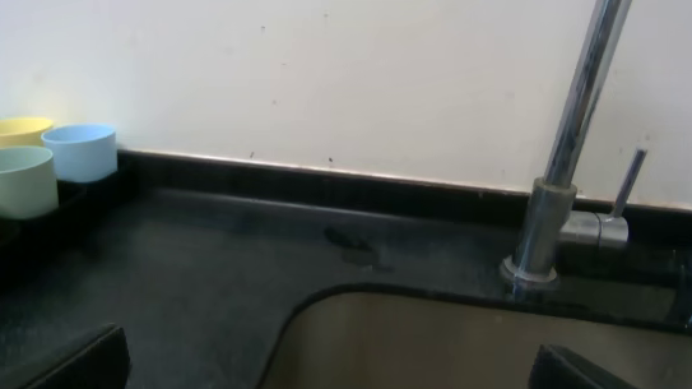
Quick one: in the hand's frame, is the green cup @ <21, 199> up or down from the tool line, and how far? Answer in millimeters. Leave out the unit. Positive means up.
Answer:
-102
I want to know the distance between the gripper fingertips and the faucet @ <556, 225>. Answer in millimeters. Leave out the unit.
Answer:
351
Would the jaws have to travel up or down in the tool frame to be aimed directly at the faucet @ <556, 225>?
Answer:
down
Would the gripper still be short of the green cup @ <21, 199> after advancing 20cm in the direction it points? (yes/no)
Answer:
yes
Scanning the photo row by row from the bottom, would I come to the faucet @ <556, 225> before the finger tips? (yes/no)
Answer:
no
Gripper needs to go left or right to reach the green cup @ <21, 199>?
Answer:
left
